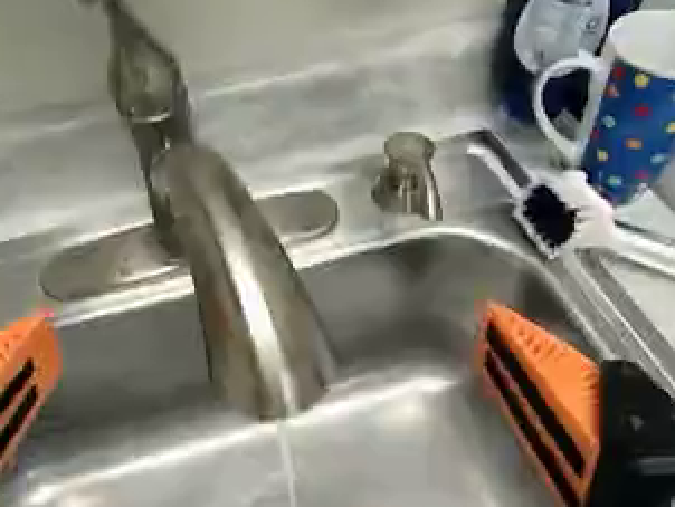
Estimate, in the real 3D scene, the distance from the curved faucet at x=253, y=287 to pixel x=571, y=175.
(A) 0.469 metres
(B) 0.332 metres
(C) 0.936 metres
(D) 0.663 metres
B
Looking at this photo, what's the depth of pixel x=10, y=251?
(A) 1.122 metres
(B) 0.446 metres
(C) 0.707 metres
B
Quick one: the curved faucet at x=253, y=287 or the spotted mug at x=656, y=121, which is farther out from the camera?
(A) the spotted mug
(B) the curved faucet
A
please estimate depth for pixel x=504, y=322
(A) 0.174 metres
(B) 0.361 metres
A
distance from camera to pixel x=571, y=175?
(A) 0.279 metres
(B) 0.449 metres
(C) 0.173 metres
B
From the camera's point of view, is pixel x=559, y=132 more than 0.2 metres away?
(A) Yes
(B) No
A
